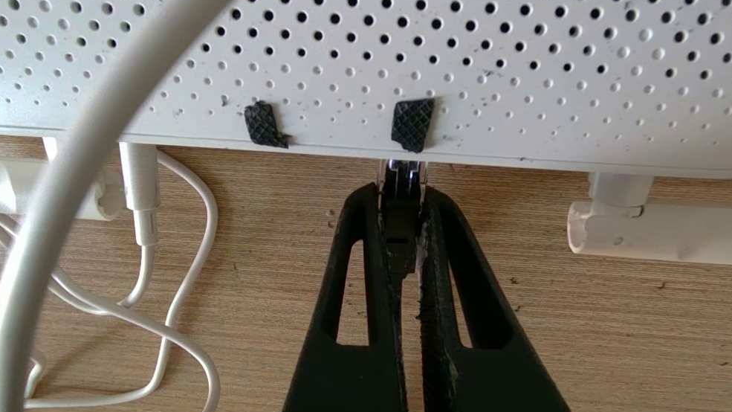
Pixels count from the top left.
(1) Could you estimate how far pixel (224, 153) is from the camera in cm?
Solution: 14.6
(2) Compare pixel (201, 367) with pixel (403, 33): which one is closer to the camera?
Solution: pixel (403, 33)
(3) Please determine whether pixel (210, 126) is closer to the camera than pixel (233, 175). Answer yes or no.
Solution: Yes
